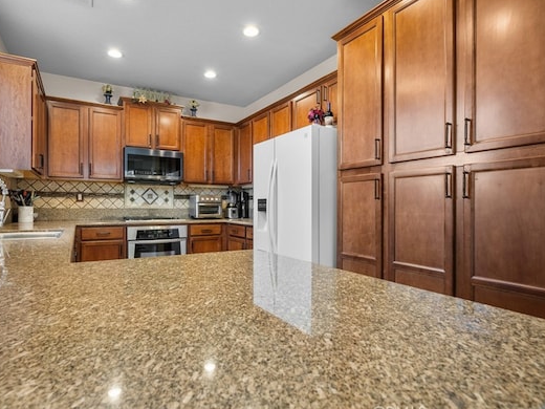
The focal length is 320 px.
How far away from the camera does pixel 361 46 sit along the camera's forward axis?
7.06 ft

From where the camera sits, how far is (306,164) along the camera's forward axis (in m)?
2.39

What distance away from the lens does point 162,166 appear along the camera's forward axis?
3.84 metres

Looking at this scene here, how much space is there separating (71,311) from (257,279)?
1.36 ft

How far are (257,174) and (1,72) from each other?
2.18 metres

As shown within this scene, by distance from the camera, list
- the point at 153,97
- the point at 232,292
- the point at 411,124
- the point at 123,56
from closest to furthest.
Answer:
the point at 232,292, the point at 411,124, the point at 123,56, the point at 153,97

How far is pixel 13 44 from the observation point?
275 cm

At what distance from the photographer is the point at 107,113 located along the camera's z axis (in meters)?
3.57

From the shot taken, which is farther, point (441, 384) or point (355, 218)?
point (355, 218)

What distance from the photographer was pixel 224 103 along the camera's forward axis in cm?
467

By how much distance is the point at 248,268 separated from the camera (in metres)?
0.95

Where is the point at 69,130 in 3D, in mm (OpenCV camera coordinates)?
(-2245, -817, 3367)

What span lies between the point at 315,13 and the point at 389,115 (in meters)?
1.14

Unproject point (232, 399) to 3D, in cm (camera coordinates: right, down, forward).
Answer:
(-4, 19, 31)

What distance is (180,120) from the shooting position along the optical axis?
3979mm

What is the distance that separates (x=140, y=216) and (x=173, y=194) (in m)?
0.53

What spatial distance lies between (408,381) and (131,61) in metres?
3.63

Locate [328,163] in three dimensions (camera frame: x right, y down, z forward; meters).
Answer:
(0.42, -0.31, 2.44)

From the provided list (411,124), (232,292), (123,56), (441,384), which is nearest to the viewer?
(441,384)

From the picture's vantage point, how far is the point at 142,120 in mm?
3709

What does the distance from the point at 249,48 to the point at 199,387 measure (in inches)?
124

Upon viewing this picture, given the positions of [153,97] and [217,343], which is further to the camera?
[153,97]

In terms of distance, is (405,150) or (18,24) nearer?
(405,150)
